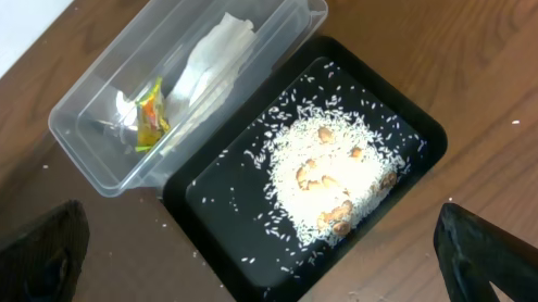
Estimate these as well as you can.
### gripper has to go right for the black tray near (227,221)?
no

### Give the along-axis distance from the fingertip plane to the black tray near (227,221). Give it in inches. Just the number.
9.7

